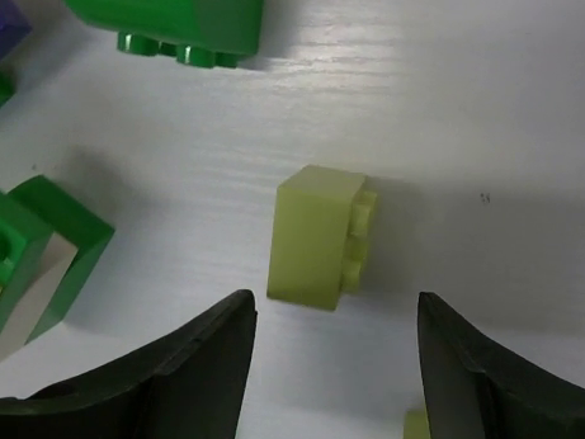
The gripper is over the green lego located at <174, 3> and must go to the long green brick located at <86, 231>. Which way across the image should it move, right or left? left
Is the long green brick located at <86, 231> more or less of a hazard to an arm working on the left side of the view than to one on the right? more
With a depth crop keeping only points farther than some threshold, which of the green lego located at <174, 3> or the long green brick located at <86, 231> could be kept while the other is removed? the long green brick
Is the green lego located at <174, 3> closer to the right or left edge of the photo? left
